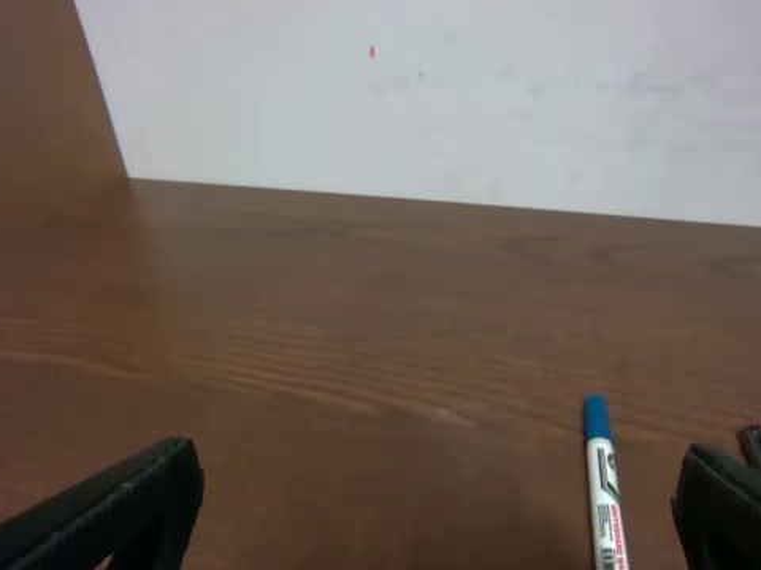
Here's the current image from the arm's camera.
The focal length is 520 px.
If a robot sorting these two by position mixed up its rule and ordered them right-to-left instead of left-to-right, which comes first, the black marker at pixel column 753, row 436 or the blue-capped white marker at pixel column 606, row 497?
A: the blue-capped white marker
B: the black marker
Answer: B
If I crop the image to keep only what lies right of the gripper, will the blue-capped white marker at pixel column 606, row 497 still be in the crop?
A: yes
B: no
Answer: A
